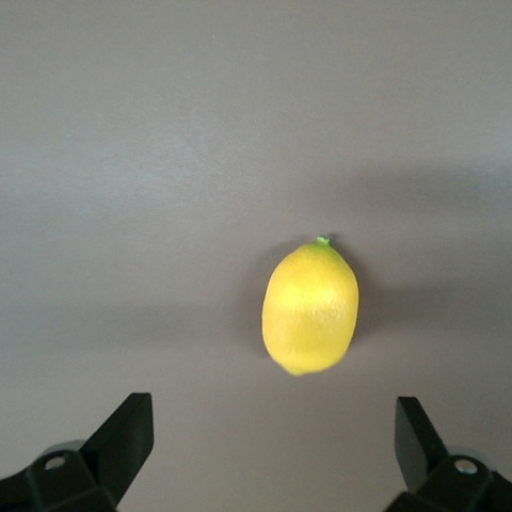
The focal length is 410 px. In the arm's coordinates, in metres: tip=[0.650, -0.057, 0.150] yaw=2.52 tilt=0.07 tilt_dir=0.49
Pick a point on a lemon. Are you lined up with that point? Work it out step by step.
Lemon: at (309, 308)
Going straight down, the gripper lands at: (289, 337)
Offset right in the picture ≈ 0.014 m
Offset up in the picture ≈ 0.019 m
Picture right, in the arm's axes = (cos(yaw), sin(yaw)) = (cos(2.52), sin(2.52)) = (-0.813, 0.582)
Picture up, in the arm's axes = (-sin(yaw), cos(yaw)) = (-0.582, -0.813)
Move = offset right × picture right + offset up × picture up = 0.014 × (-0.813, 0.582) + 0.019 × (-0.582, -0.813) = (-0.022, -0.007) m
New position = tip + move = (0.650, -0.057) + (-0.022, -0.007) = (0.628, -0.064) m
Distance to move = √((-0.022)² + (-0.007)²) = 0.023 m
Lined up (within 0.02 m)? 0.023 ≥ 0.02, so no
